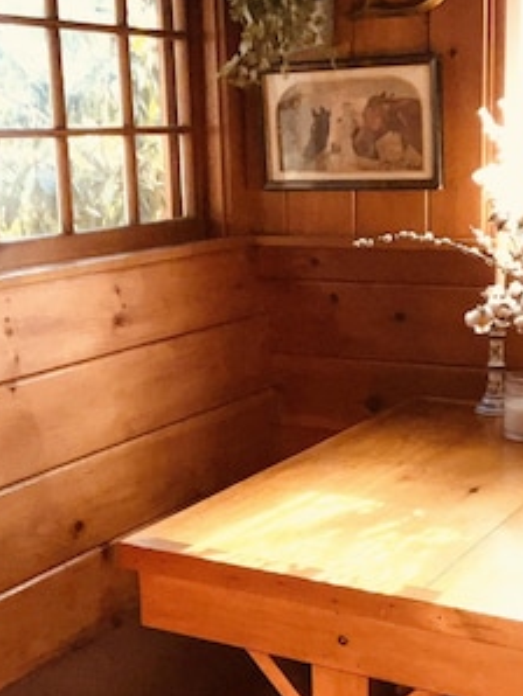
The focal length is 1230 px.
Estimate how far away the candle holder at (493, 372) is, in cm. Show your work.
Edges: (497, 327), (488, 417)
True span ≈ 18.9 cm
Apparent span = √((497 − 488)² + (417 − 327)²) = 90 px
Distance from the camera = focal length × true span / apparent span = 1230 × 18.9 / 90 = 258.3 cm
